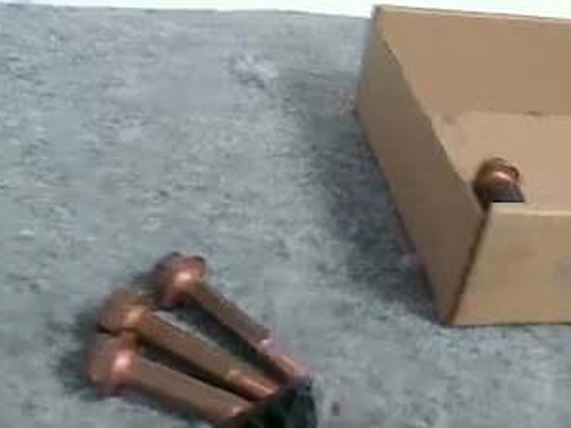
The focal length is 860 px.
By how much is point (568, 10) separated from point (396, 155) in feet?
0.826

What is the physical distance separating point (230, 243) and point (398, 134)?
0.282 feet

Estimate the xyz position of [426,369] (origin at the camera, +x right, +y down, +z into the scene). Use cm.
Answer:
(4.7, 5.2, 28.3)

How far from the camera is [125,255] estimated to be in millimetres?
310

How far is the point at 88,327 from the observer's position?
27.9 centimetres

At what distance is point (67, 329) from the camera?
27.8 centimetres

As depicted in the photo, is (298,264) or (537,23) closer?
(298,264)

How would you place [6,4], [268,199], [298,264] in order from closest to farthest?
[298,264] → [268,199] → [6,4]

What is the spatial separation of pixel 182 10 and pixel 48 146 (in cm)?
15.3

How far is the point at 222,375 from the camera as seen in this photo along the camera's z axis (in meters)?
0.261

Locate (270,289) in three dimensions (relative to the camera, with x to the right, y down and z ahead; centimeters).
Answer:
(-0.5, 2.7, 30.5)

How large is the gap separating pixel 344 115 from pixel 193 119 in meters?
0.072

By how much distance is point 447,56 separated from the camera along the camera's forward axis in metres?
0.407

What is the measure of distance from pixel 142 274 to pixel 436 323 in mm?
104

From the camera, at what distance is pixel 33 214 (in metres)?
0.323

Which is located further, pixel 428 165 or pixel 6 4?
pixel 6 4

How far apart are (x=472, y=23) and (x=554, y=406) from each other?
196mm

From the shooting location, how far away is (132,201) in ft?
1.104

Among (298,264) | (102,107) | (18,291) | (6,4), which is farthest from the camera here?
(6,4)

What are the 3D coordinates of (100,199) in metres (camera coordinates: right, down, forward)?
(-0.069, -0.005, 0.335)

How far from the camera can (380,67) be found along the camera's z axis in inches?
14.88

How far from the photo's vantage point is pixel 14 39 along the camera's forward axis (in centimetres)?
42.6

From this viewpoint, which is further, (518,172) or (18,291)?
(518,172)
